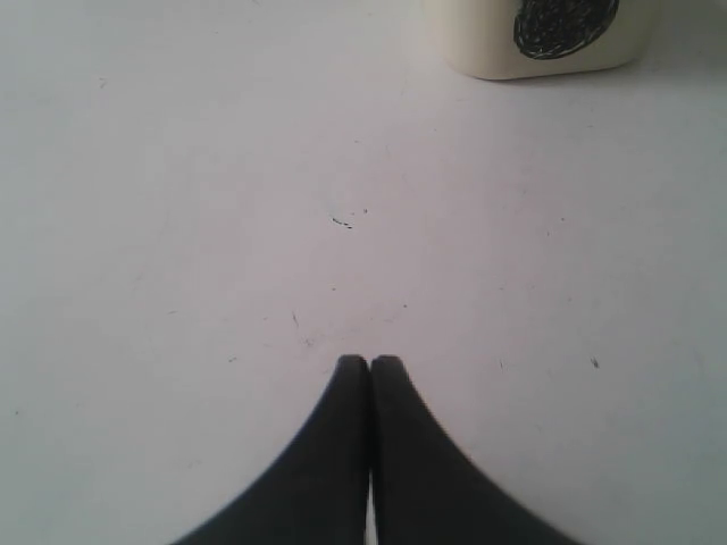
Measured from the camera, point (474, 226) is 34.1 cm away.
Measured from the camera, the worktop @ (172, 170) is 39.7 cm away.
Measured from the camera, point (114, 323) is 30.0 cm away.
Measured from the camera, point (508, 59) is 43.4 cm away.
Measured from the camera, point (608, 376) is 26.0 cm away.
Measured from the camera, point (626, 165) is 37.4 cm away.
